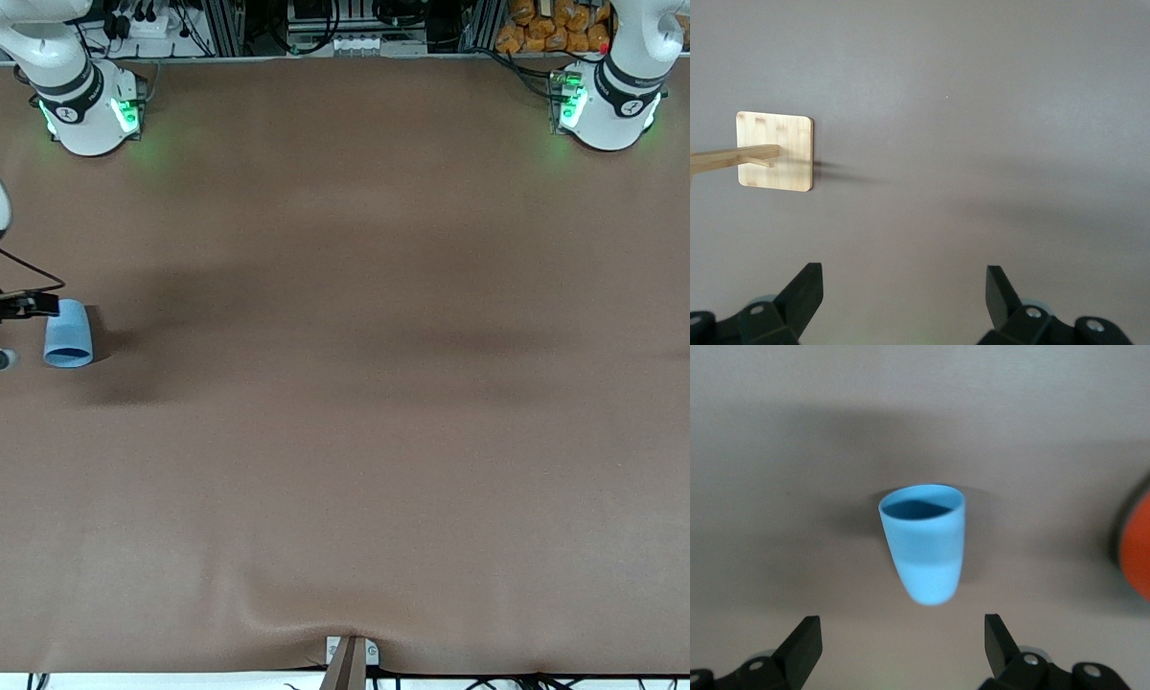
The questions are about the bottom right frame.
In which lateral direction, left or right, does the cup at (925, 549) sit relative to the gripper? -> Right.
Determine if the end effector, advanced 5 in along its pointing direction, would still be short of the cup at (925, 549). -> No.
